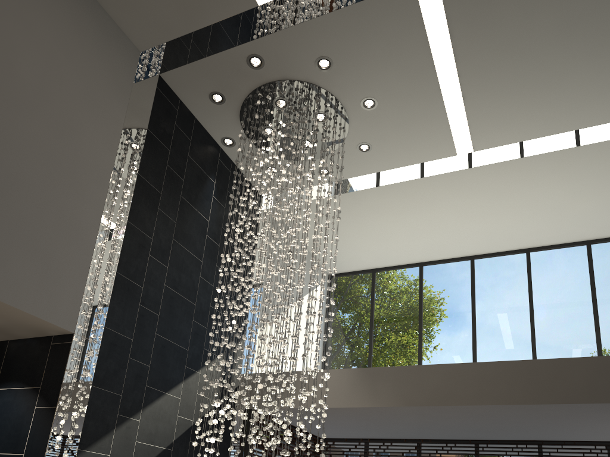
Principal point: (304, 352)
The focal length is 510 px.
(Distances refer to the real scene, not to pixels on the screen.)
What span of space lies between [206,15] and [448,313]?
561cm

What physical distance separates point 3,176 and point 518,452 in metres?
6.98

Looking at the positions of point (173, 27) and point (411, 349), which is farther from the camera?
point (411, 349)

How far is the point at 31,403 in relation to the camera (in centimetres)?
432

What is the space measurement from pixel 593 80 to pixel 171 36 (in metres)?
4.30

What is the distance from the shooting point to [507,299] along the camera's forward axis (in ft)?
27.1

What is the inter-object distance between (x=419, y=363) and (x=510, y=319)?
1569 mm

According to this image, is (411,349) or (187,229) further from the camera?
(411,349)

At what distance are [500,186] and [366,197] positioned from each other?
71.6 inches

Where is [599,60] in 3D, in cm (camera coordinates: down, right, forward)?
(-285, 288, 502)

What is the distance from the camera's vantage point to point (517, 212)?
7.46m

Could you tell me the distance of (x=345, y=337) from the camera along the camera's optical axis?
30.4 ft

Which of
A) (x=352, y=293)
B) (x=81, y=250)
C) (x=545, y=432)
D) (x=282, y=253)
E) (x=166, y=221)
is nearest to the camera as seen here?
(x=81, y=250)

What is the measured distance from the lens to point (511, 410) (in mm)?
5774

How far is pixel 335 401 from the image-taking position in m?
6.39

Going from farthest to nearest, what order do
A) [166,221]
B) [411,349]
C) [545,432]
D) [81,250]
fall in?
[411,349] > [545,432] > [166,221] > [81,250]

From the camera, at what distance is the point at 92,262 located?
4603 mm

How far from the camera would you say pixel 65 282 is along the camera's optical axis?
433 centimetres

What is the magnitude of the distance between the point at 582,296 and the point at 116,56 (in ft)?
22.9

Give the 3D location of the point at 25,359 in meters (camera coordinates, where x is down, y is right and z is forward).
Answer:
(0.06, -2.47, 4.54)

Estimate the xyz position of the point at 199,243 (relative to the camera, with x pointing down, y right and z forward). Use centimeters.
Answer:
(-129, -125, 609)

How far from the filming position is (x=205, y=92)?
580cm

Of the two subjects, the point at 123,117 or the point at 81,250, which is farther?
the point at 123,117
